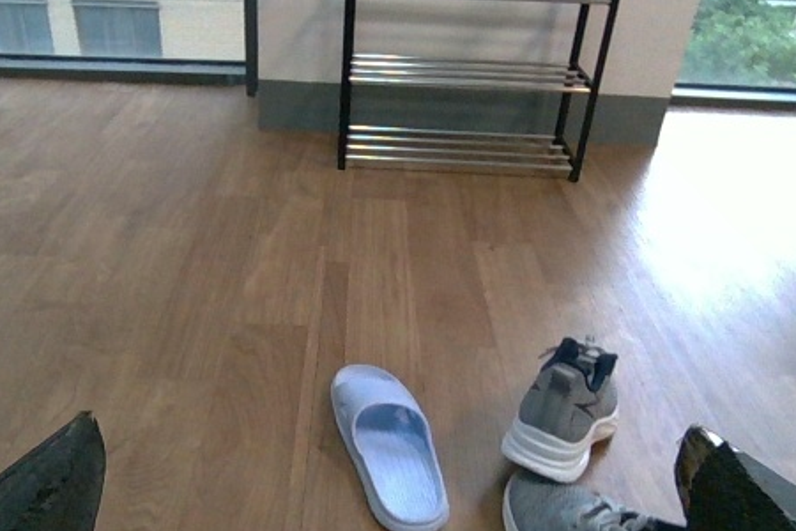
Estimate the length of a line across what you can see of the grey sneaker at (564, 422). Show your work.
Actual size ≈ 14.8 cm
Edge pixels: (539, 474), (602, 348)
Apparent size = √((602 - 539)² + (474 - 348)²) = 141 px
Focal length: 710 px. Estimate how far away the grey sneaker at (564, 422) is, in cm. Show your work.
Distance = focal length · actual size / apparent size = 710 · 14.8 / 141 = 74.5 cm
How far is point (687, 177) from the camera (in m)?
1.477
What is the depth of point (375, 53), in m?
1.565
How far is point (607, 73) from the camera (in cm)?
155.8
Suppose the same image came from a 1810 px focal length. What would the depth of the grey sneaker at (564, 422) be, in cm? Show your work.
Distance = focal length · actual size / apparent size = 1810 · 14.8 / 141 = 190.0 cm
